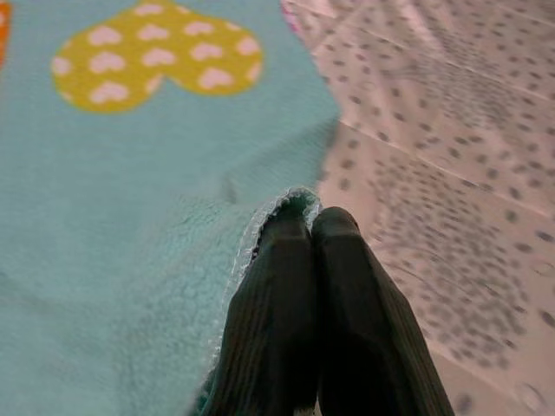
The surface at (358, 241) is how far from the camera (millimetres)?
72 millimetres
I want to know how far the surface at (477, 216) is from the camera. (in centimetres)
19.4 centimetres
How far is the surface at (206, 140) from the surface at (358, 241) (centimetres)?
14.4 centimetres
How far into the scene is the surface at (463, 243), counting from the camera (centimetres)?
18.3 centimetres
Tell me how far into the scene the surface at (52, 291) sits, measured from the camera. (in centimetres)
14.9 centimetres
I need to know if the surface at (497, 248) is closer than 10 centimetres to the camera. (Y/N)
N
